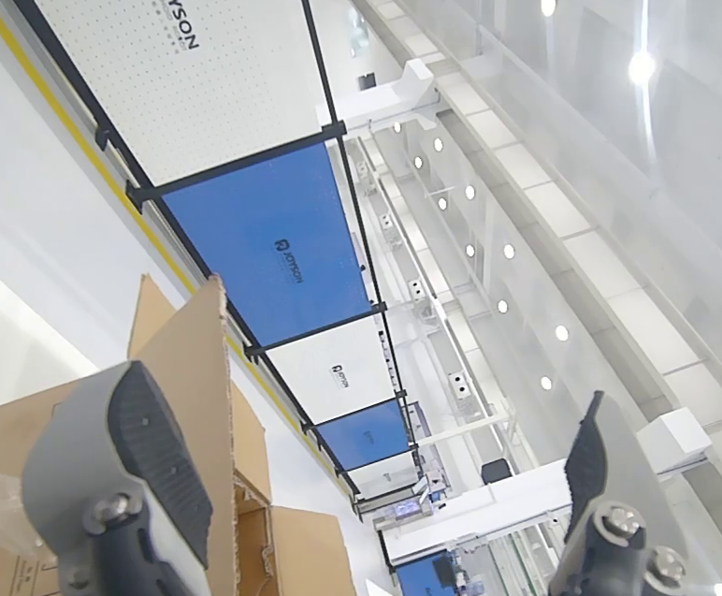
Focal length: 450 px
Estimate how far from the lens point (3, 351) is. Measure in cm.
44 centimeters
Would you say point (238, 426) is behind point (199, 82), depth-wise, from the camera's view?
No
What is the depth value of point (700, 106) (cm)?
576 centimeters
